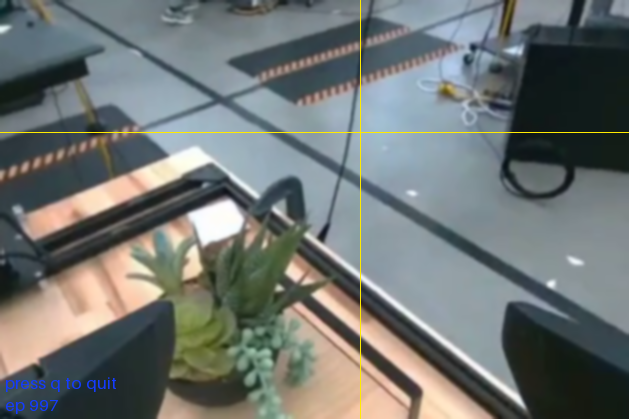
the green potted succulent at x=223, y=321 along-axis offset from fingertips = 19.0 centimeters
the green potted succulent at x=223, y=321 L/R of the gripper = Left
